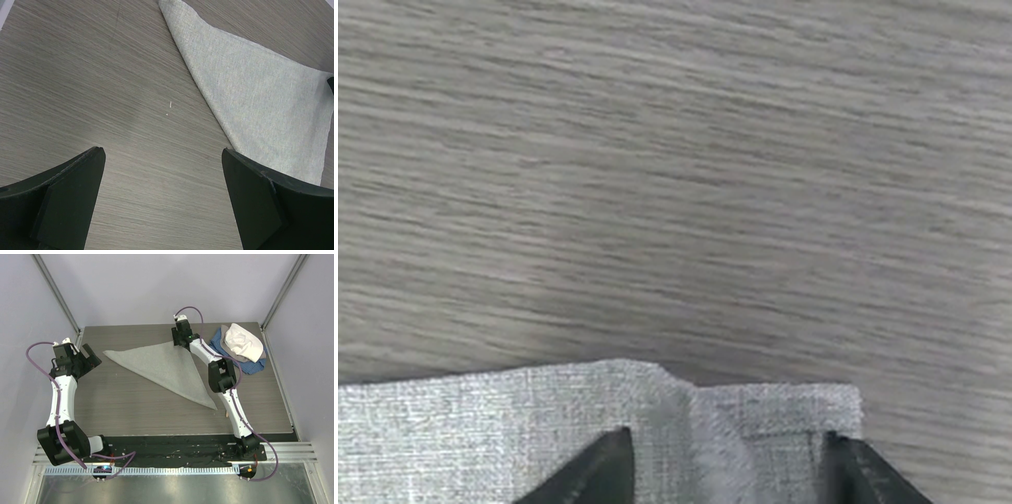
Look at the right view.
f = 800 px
Q1. how far sideways is the napkin seen at (396,486) from the tool tip
A1. Centering the tool tip on the napkin seen at (396,486) calls for a sideways translation of 0.068 m to the left.

Q2. Tell me the distance from the viewpoint to the napkin seen at (396,486).
A2. The camera sees the napkin seen at (396,486) at a depth of 0.161 m.

